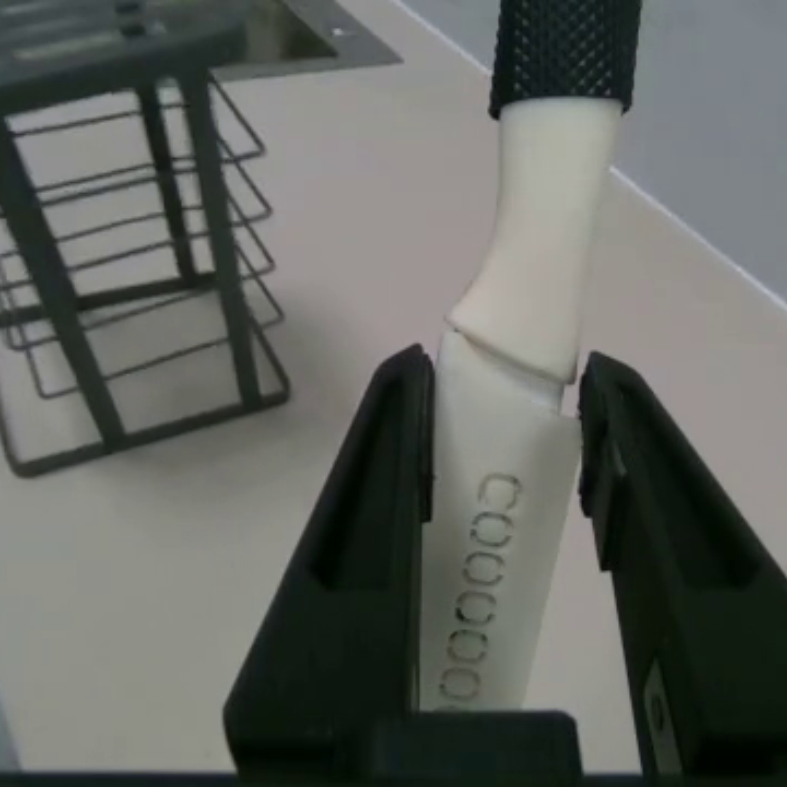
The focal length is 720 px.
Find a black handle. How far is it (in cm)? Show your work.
Pixel: (565, 42)
Endpoints: (495, 59), (635, 59)
Size in the image = 635 − 495 = 140 px
True size ≈ 2.0 cm
Depth = focal length × true size ÷ size in the image = 720 × 2.0 ÷ 140 = 10.3 cm
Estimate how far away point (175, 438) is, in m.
0.389
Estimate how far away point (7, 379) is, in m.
0.398
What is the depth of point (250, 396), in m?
0.397
